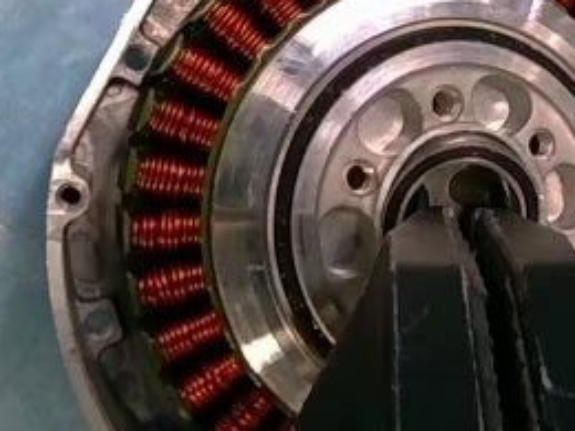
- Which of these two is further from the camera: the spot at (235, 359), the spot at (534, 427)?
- the spot at (235, 359)
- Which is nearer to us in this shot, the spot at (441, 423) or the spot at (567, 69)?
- the spot at (441, 423)
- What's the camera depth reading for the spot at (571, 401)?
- 6.3 centimeters
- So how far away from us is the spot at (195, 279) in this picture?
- 9.8 centimeters
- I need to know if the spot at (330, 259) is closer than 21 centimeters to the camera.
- yep
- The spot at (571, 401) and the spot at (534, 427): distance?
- 0.3 centimeters
